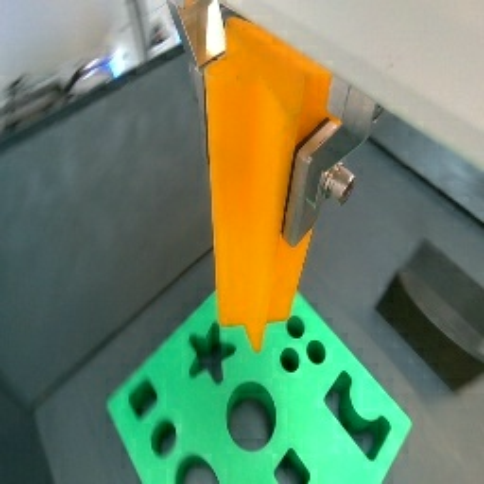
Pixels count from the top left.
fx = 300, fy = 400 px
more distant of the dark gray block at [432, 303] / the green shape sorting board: the dark gray block
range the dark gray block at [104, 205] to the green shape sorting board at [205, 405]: 9 inches
